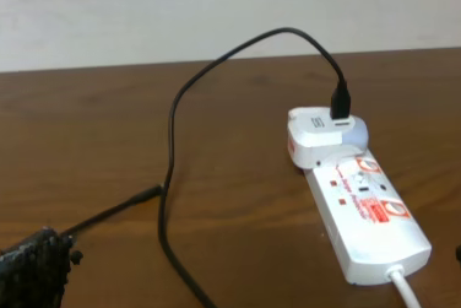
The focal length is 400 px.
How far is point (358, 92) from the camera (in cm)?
51.9
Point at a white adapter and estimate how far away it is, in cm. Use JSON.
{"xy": [374, 233], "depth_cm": 27.9}
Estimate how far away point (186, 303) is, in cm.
26.6
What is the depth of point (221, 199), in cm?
35.1
